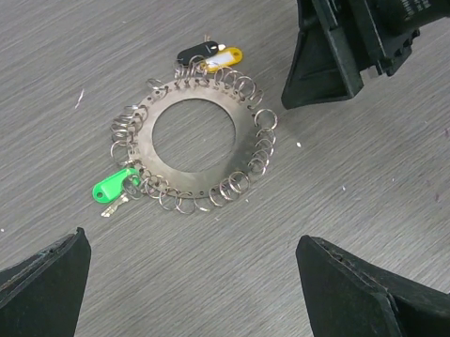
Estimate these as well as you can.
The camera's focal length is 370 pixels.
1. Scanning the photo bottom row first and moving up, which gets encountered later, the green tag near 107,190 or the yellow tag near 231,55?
the yellow tag
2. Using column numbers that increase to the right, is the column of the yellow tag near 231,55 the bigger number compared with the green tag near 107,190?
yes
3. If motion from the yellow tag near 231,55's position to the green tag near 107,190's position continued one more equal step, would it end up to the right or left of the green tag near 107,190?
left
